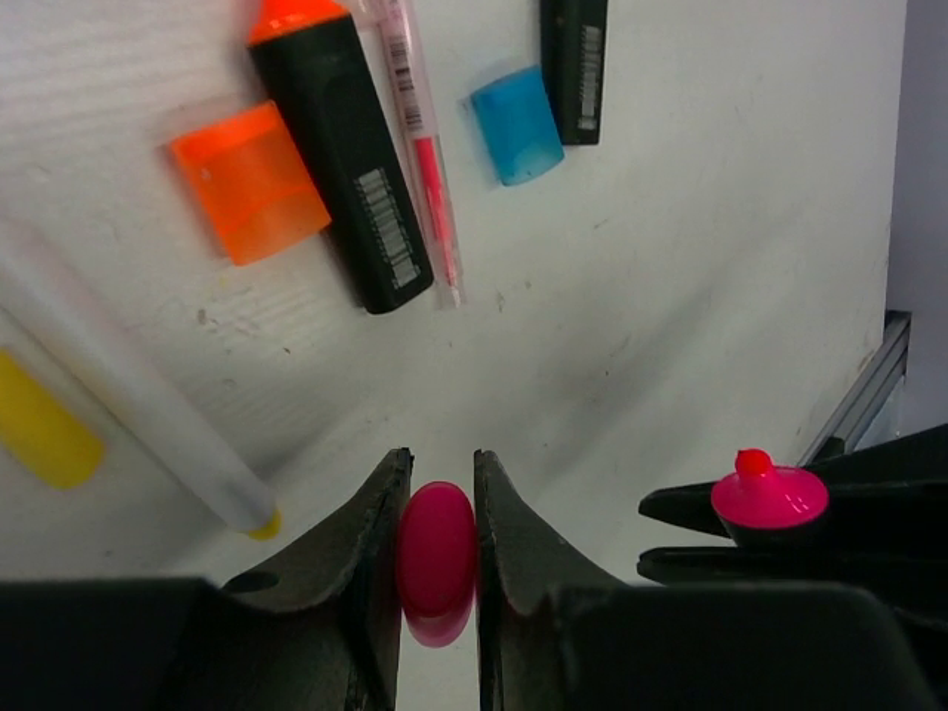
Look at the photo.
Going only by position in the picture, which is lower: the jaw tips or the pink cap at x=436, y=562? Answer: The pink cap at x=436, y=562 is lower in the picture.
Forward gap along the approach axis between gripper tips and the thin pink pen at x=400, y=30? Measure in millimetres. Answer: 87 mm forward.
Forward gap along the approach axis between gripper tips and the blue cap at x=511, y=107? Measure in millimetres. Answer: 97 mm forward.
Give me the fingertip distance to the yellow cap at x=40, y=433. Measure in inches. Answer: The yellow cap at x=40, y=433 is 3.5 in away.
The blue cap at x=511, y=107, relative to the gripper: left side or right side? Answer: Should be right.
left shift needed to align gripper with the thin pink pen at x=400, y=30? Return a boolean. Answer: true
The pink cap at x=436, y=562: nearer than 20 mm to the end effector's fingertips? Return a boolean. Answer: false
